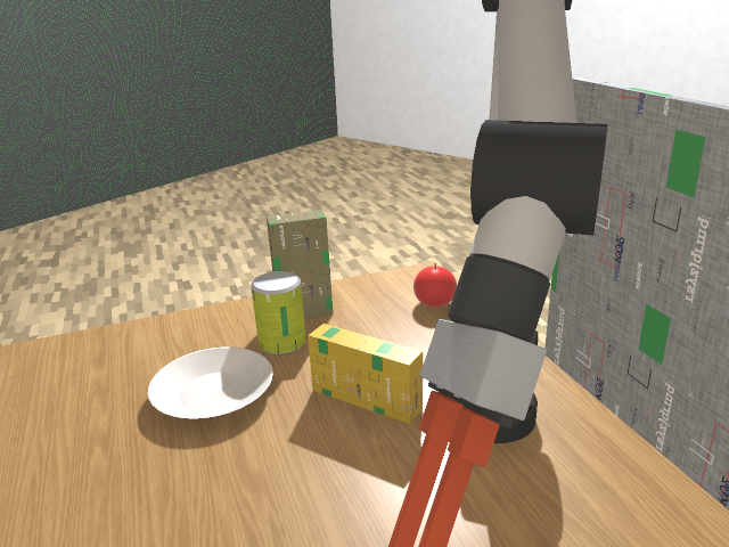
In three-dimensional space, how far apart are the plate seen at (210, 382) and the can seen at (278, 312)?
13.8 cm.
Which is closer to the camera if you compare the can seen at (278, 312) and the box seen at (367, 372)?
The box.
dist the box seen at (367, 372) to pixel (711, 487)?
67.9 cm.
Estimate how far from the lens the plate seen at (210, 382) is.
89.6 cm.
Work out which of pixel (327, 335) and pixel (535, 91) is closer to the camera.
Pixel (535, 91).
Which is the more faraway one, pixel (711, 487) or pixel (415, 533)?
Pixel (711, 487).
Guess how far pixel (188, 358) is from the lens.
92.3 cm.
